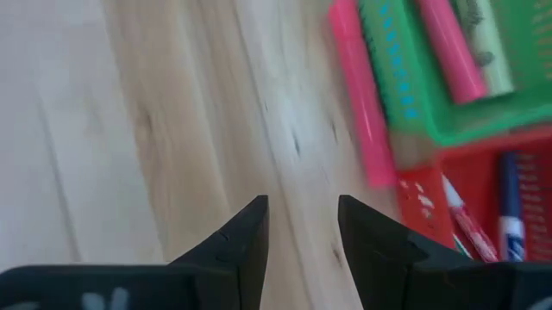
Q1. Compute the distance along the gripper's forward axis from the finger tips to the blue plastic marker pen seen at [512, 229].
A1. 5.5 centimeters

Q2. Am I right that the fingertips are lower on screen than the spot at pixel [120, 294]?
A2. nope

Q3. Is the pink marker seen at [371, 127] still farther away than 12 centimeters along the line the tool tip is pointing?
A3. nope

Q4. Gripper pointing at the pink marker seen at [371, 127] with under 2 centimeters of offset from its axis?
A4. nope

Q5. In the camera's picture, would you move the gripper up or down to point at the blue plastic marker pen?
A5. down

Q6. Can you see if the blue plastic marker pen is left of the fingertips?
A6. nope

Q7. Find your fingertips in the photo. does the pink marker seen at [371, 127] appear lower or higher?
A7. higher

